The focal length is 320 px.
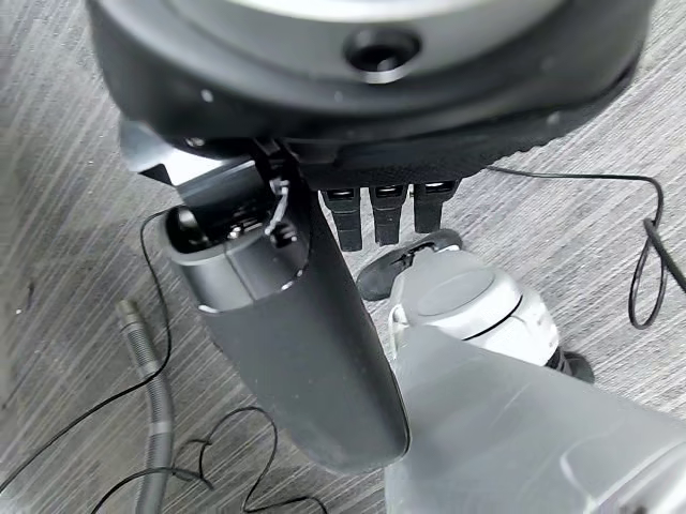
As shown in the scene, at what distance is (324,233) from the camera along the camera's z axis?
7.1cm

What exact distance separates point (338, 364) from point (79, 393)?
37.56 inches

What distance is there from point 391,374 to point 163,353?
2.330 feet

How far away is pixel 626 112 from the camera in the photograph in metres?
0.446

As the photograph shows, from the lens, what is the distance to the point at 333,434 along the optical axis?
85mm

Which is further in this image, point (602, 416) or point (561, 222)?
point (561, 222)

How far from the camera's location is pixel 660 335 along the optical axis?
1.592 ft

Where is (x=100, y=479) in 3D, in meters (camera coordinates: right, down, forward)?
(-0.597, 0.522, 0.794)

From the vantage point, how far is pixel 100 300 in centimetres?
68.6

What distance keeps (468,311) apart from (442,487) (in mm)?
169

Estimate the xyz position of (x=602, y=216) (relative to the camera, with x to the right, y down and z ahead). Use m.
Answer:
(0.383, -0.075, 0.475)

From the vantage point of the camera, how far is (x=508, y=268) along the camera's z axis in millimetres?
517

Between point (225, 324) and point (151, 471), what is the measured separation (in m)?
0.651

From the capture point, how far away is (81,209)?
65.1cm

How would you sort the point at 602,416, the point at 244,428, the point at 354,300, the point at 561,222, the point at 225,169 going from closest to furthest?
the point at 225,169 < the point at 354,300 < the point at 602,416 < the point at 561,222 < the point at 244,428

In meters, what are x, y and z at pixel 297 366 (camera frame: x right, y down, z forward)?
(-0.010, 0.022, 0.072)

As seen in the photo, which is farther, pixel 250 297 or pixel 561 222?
pixel 561 222

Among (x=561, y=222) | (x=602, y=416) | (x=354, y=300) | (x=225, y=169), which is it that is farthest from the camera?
(x=561, y=222)

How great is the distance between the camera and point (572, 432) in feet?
0.356

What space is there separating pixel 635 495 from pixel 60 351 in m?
0.989

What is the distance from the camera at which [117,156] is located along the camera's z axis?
0.608 metres

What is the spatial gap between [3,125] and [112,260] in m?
0.367

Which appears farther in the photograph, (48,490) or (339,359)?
(48,490)
